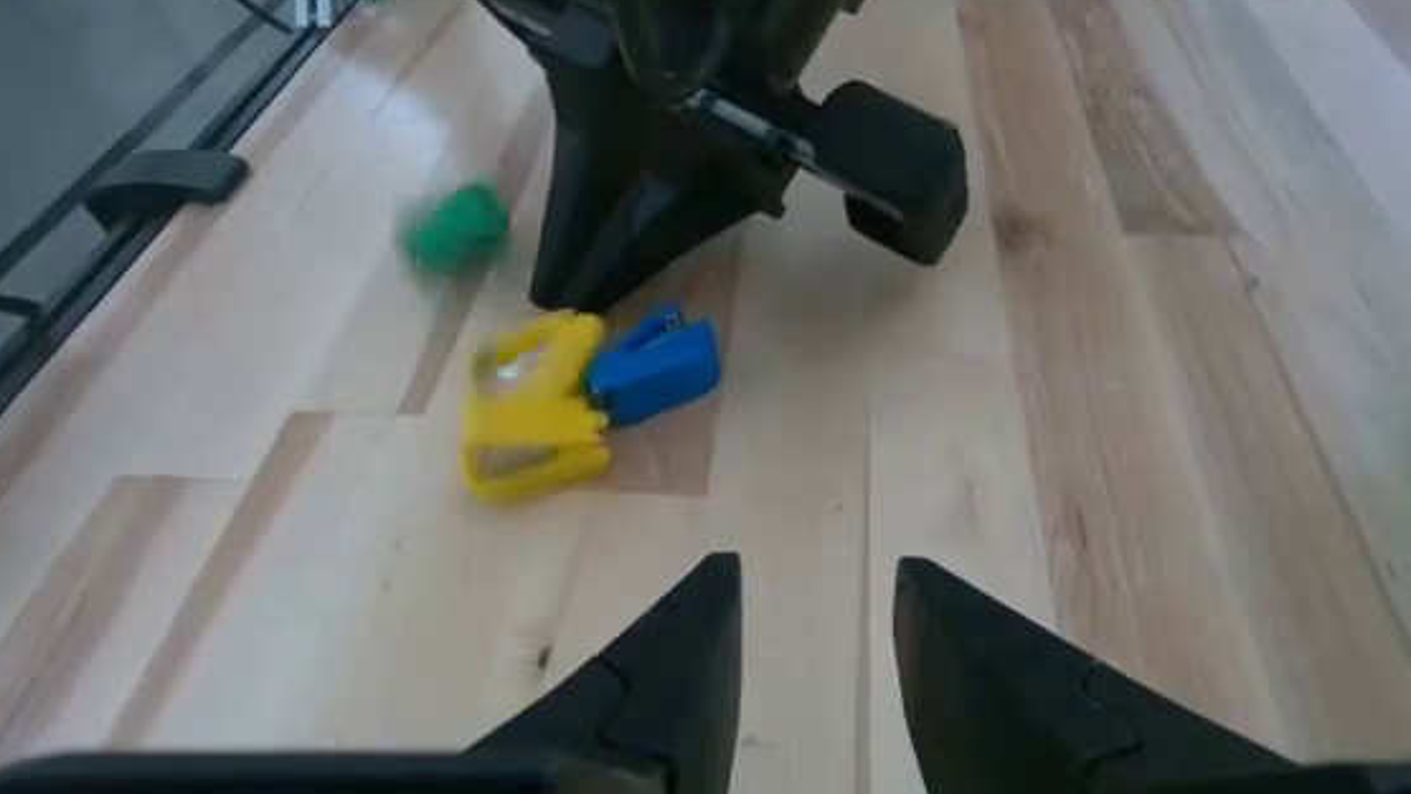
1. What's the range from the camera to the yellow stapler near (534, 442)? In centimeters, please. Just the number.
22.3
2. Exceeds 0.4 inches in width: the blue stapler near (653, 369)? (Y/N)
Y
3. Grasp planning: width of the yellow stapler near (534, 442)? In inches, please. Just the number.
1.3
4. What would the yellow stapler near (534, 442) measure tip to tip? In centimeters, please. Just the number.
5.2
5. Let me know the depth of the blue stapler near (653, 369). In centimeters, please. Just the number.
23.3
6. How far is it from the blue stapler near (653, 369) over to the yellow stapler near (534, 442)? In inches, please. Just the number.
1.5
